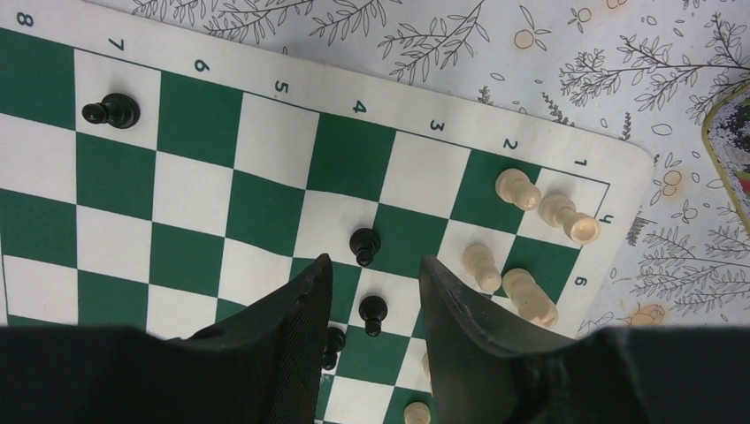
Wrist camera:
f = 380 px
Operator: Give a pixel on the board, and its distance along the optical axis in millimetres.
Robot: (195,115), 176 mm
